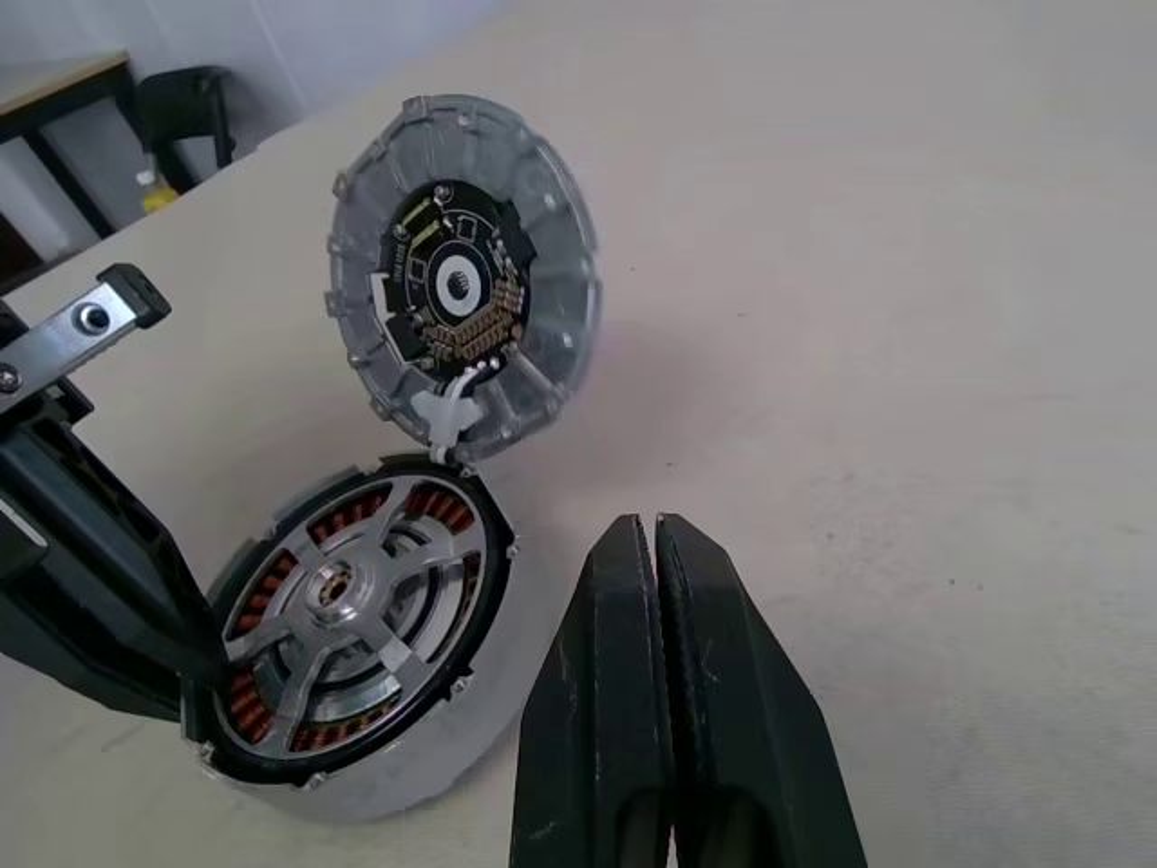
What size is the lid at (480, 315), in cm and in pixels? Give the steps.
True span ≈ 8.1 cm
Edges: (398, 117), (529, 433)
Span in the image = sqrt((529 - 398)^2 + (433 - 117)^2) = 342 px
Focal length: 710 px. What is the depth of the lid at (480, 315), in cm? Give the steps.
Depth = focal length * true span / span in the image = 710 * 8.1 / 342 = 16.8 cm
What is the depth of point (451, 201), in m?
0.17
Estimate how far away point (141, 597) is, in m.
0.14
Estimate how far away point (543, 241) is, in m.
0.16
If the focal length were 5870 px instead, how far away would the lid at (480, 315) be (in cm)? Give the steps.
Depth = focal length * true span / span in the image = 5870 * 8.1 / 342 = 139.0 cm
